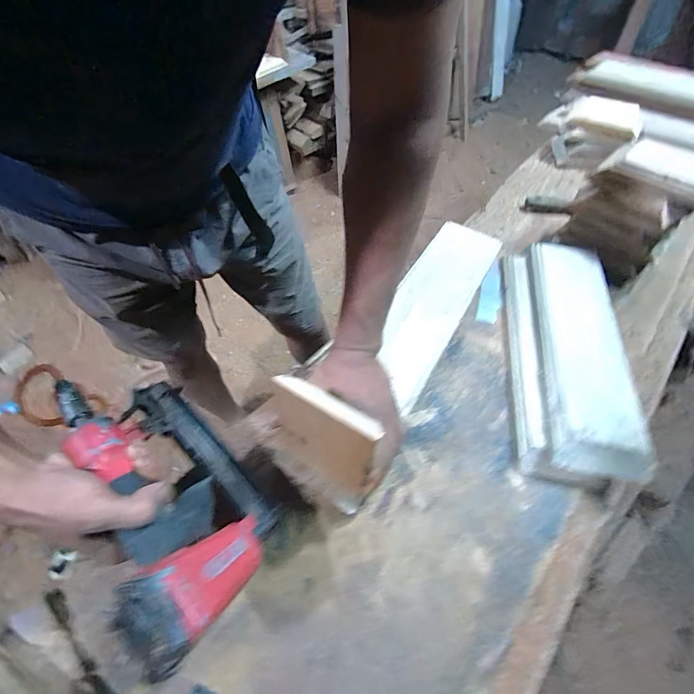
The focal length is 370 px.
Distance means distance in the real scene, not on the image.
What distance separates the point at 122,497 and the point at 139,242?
34.9 cm

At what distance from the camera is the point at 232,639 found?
347mm

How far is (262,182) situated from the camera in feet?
1.698

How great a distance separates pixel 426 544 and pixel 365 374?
19.8cm

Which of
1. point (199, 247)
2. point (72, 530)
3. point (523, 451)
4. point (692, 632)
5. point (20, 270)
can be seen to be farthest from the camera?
point (20, 270)

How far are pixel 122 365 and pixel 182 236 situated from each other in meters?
1.017

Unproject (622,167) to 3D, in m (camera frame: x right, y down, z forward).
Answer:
(0.417, -0.272, 0.579)

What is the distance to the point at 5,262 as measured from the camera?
1.554m

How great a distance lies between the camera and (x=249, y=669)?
1.106 ft

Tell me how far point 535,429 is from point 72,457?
50.0 cm

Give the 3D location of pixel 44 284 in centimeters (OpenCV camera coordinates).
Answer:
(-133.9, -27.4, 155.1)

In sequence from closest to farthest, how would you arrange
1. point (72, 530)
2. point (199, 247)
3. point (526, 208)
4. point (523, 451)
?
point (72, 530), point (523, 451), point (199, 247), point (526, 208)

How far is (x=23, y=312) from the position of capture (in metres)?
1.479

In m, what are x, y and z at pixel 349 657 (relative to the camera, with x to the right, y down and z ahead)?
(0.002, 0.294, 0.345)

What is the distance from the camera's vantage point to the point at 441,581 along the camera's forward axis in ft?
1.268

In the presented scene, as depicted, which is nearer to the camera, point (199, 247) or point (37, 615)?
point (37, 615)

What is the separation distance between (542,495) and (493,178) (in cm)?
207.0

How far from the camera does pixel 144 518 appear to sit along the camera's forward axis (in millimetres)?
268

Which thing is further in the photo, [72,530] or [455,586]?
[455,586]

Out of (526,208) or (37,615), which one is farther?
(526,208)

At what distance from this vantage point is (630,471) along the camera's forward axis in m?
0.432

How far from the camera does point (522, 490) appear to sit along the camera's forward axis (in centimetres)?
44.7

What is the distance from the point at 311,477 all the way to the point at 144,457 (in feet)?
0.578
